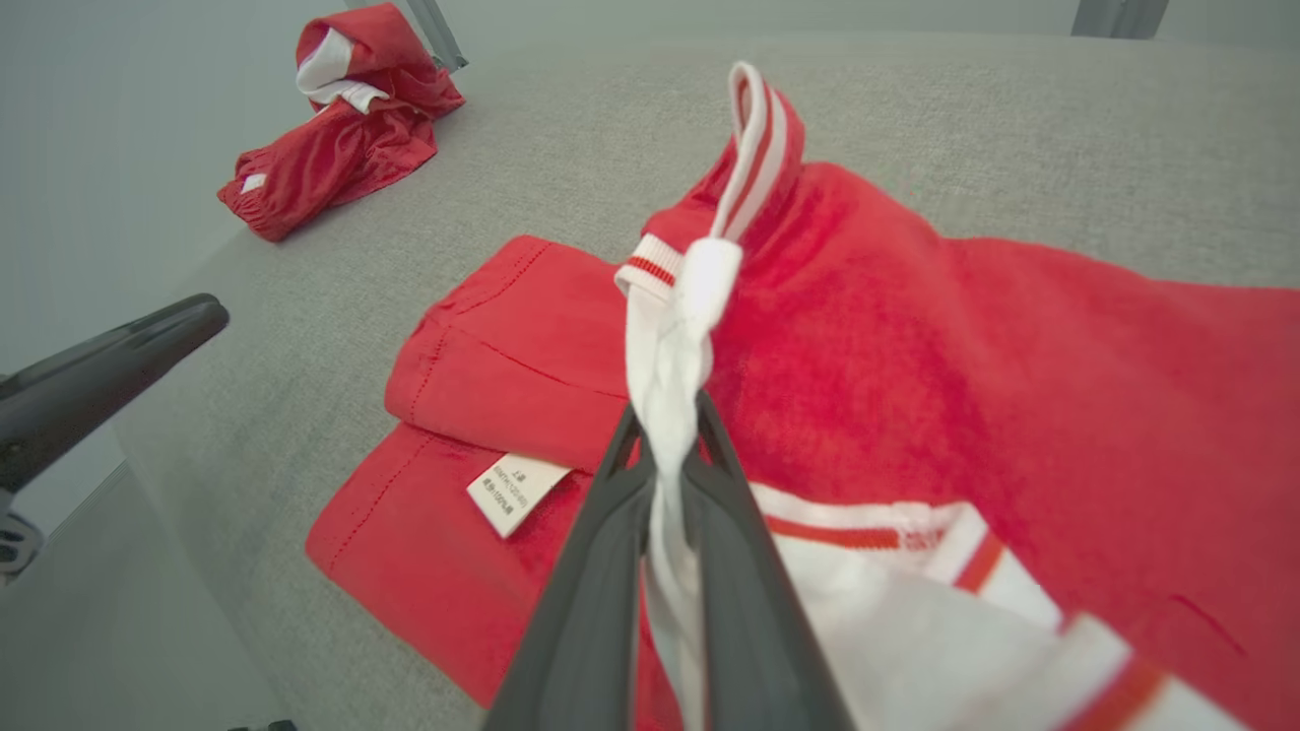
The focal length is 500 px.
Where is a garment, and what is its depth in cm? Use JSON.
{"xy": [372, 82], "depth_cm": 32.8}
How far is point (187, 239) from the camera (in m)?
0.71
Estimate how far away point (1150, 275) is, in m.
0.15
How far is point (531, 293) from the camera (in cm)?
21.0
